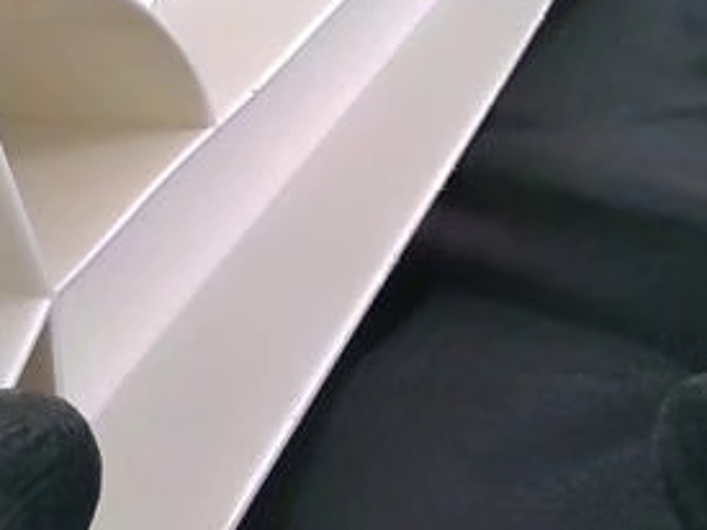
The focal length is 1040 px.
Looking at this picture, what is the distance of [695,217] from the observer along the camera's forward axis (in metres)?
0.24

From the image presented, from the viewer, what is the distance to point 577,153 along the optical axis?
0.27 meters

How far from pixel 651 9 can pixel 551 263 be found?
0.483 ft

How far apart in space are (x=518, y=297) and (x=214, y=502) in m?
0.09

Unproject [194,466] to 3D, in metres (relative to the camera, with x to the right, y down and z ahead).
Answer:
(-0.027, 0.034, 0.174)

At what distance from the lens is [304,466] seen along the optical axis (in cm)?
19.1

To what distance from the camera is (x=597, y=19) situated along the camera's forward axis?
13.52 inches

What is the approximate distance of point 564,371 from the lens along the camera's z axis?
205mm

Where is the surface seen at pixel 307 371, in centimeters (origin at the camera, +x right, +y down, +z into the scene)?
(-0.9, 2.1, 20.0)

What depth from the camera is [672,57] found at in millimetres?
312

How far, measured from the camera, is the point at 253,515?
0.18 metres

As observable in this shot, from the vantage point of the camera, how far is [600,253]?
0.24 metres

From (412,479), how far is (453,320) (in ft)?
0.15

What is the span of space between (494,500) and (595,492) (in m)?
0.02

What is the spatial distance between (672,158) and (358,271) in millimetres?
93

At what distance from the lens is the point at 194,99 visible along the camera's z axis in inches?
5.06

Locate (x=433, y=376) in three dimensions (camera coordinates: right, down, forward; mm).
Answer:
(16, 22, 209)

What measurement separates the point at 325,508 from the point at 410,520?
0.01 metres
